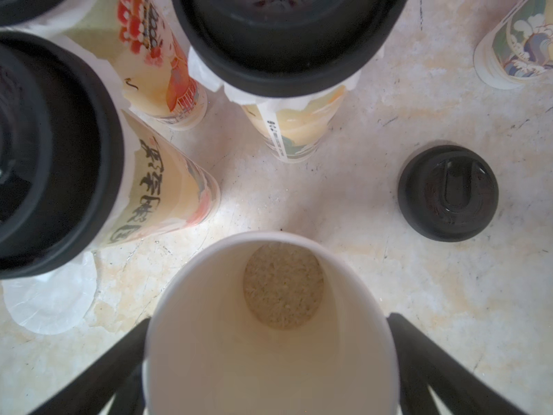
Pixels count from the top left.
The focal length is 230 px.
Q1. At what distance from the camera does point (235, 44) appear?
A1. Roughly 7.9 cm

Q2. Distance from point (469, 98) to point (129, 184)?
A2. Roughly 31.9 cm

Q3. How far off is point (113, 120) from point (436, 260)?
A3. Roughly 28.4 cm

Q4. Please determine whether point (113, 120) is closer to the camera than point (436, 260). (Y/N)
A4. Y

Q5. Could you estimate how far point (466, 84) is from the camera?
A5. Roughly 24.8 cm

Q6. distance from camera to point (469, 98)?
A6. Roughly 24.7 cm

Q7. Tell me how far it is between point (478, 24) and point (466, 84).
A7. Roughly 6.3 cm

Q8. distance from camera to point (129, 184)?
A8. Roughly 10.0 cm

